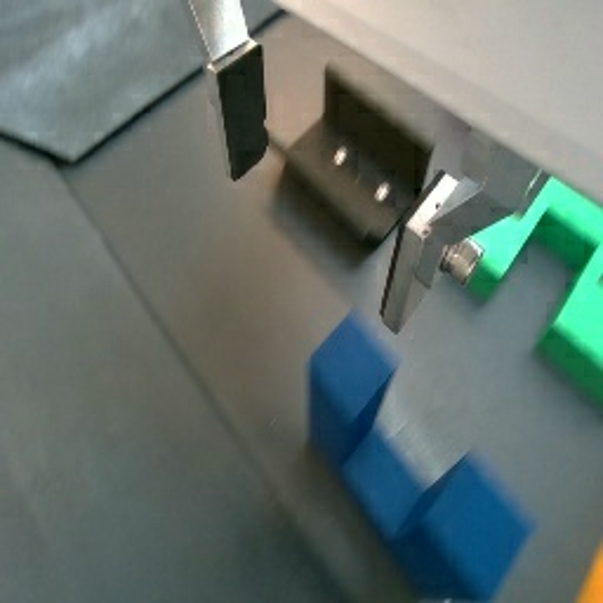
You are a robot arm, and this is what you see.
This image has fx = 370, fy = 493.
What depth does the camera see pixel (302,203) at?
(1) 94.5 cm (2) 56.9 cm (3) 34.3 cm
(3)

From the camera, how far is pixel (441,533)?
(1) 9.2 cm (2) 14.3 cm
(2)

If I drew a straight line from pixel (354,173) to pixel (396,392), how long would it be?
(1) 16.0 cm (2) 7.3 cm
(1)

Distance of pixel (232,88) relative to pixel (36,373)?
(1) 16.5 cm (2) 40.7 cm (3) 10.5 cm (4) 25.9 cm
(1)

If I drew a straight line from pixel (441,533) to pixel (302,203), how long would it be?
(1) 49.6 cm (2) 24.7 cm (3) 12.3 cm
(2)

